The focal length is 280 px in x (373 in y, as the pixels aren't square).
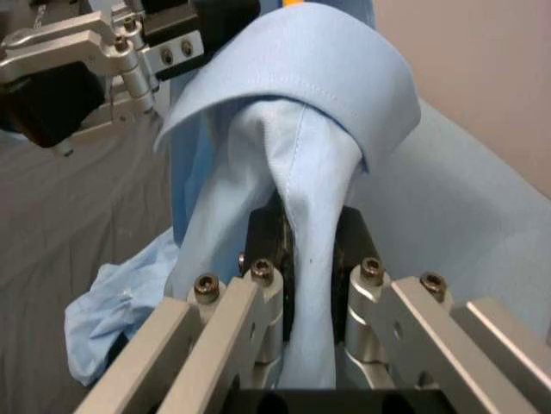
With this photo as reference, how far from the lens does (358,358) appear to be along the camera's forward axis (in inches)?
3.85

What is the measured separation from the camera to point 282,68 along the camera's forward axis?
0.395 ft

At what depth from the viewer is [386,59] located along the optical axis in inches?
4.94

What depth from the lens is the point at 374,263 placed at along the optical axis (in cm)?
9.8

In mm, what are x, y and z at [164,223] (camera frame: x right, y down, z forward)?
(-225, 27, 582)

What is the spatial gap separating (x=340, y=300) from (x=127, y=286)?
1.586ft

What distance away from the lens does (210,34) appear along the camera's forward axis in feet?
0.631

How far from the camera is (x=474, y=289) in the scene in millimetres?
488

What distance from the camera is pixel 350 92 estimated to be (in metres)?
0.119

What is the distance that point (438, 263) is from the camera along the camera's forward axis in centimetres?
55.2

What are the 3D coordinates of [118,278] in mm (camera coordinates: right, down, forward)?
(-271, 95, 490)

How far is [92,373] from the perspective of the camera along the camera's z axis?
44.1 centimetres

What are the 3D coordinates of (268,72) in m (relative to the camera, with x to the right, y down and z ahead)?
(-0.002, -0.043, 0.121)
